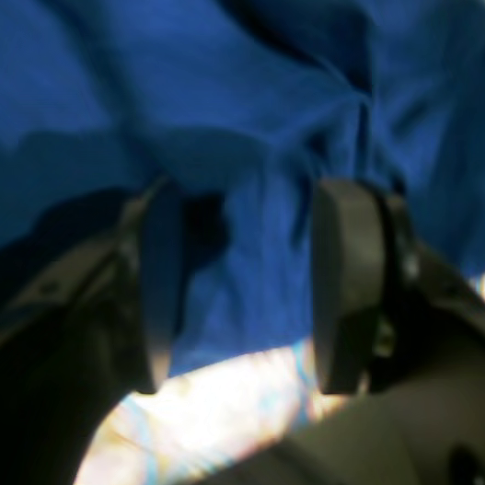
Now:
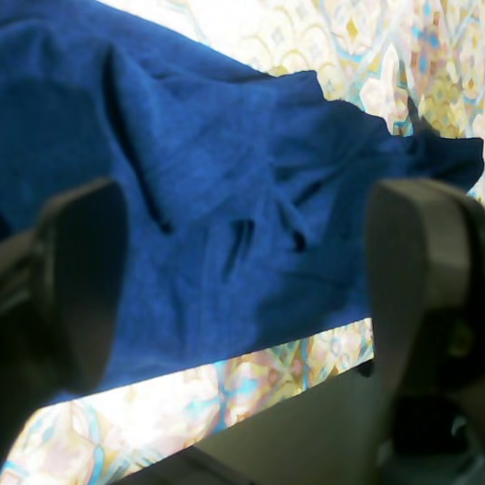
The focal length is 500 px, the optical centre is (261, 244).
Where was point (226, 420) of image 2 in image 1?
[308, 411]
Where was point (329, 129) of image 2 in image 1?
[439, 24]
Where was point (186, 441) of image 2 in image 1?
[258, 438]
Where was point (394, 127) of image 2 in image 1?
out of view
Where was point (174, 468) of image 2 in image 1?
[255, 451]
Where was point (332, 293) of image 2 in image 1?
[445, 247]
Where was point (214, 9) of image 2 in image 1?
out of view
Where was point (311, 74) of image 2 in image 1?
out of view
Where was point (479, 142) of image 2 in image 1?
out of view
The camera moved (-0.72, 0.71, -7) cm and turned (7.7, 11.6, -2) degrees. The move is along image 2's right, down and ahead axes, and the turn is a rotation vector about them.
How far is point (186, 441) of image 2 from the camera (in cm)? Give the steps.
Match in image 1: (258, 438)
Lens distortion: small
Corrected for the turn = (258, 438) rotated by (-7.7, -11.6, 2) degrees = (143, 524)
Shift in y = 524 - 441 = 83 px
Pixels from centre = 524 - 244 = 280 px
Depth = (focal length · move down - pixels from centre · move ahead) / shift = (500 · 0.71 - 280 · (-7)) / 83 = (355 - (-1960)) / 83 = 2315 / 83 = 27.9 cm
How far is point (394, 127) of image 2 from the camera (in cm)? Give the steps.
Match in image 1: out of view, so can't triangulate
Depth by eye ≈ 43.7 cm
